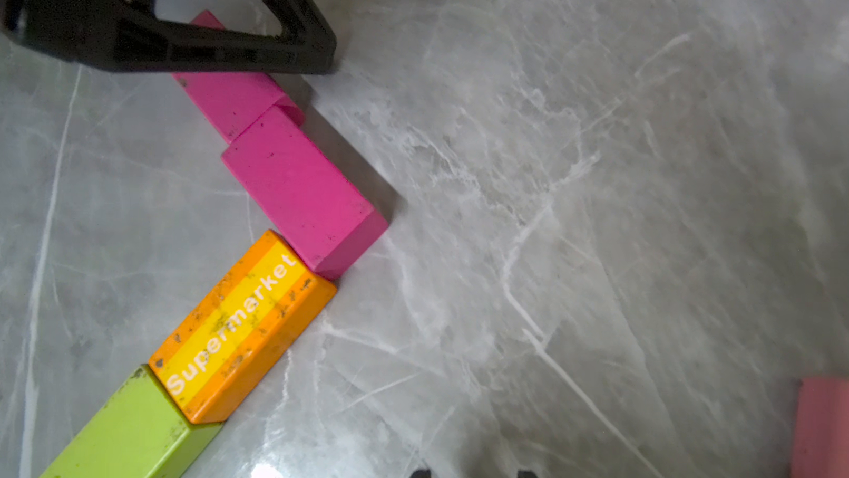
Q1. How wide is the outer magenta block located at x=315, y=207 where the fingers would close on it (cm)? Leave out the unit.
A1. 2.8

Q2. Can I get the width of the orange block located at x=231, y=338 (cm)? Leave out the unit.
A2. 3.1

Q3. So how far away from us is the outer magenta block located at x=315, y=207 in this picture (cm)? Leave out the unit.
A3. 12.3

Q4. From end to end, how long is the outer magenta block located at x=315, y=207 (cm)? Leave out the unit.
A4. 6.2

